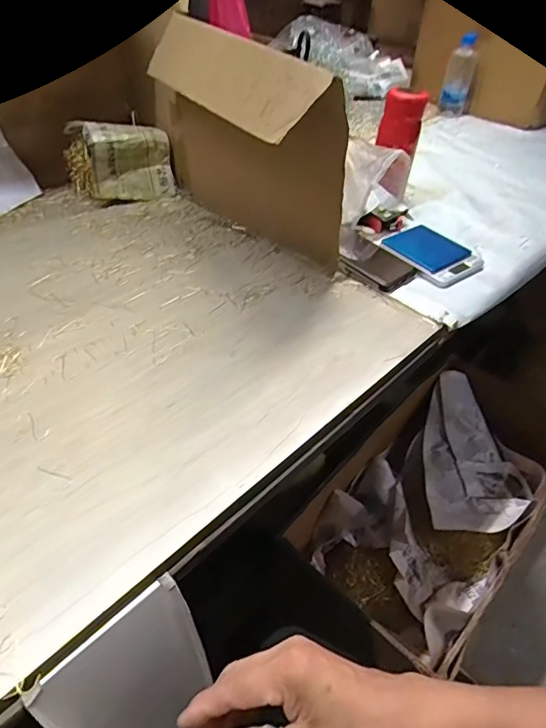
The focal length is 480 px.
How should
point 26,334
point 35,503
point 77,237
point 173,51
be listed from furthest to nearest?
point 77,237 → point 173,51 → point 26,334 → point 35,503

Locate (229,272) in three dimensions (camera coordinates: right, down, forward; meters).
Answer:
(-0.062, -0.128, 0.675)

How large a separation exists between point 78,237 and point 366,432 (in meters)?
0.806

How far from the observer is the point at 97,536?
0.392m

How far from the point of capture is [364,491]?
0.953m

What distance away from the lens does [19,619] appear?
343 mm

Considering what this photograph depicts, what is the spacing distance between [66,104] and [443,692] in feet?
3.040

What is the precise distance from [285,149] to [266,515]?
61.6 cm

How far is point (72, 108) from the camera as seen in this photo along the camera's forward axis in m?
0.810

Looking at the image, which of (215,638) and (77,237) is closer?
(77,237)

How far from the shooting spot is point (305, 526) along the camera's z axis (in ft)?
2.977

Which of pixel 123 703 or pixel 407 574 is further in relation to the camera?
pixel 407 574

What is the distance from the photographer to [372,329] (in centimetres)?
60.9

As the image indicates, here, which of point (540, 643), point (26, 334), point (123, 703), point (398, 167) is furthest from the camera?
point (540, 643)

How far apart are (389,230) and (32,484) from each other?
0.645m

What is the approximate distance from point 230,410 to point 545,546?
1.100m

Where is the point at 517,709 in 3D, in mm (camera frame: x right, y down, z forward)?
(150, 212, 295)

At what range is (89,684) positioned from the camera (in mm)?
342

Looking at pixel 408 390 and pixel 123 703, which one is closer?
pixel 123 703

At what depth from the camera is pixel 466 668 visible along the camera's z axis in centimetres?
98.5

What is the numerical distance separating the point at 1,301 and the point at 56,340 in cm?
11.5

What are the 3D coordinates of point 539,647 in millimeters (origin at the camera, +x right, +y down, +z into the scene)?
(584, 621, 1053)

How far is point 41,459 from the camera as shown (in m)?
0.440
